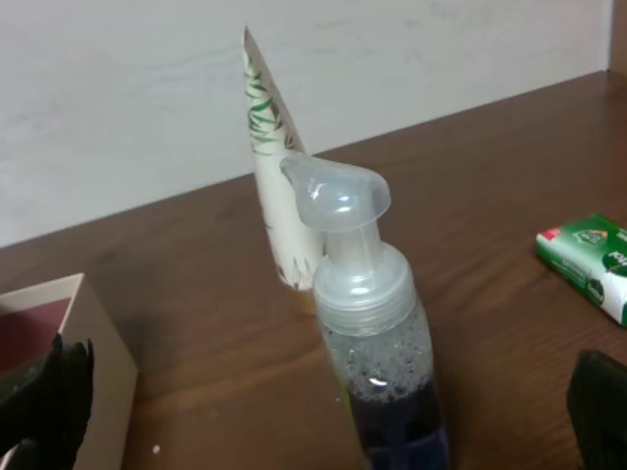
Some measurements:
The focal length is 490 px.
Prompt: Rotate the picture so its right edge becomes the top. Is the tube now below or above the soap?
Response: below

Prompt: A person stands across from the camera looking straight at it. To that person, is the soap on the left or right side of the tube?
Response: left

Prompt: Tearing strips off a print of this image starting at its top, which of the soap or the tube is torn away first?
Response: the tube

Prompt: If a level laser beam moves downward across the image from its top, which of the tube or the soap does it cross first?
Response: the tube

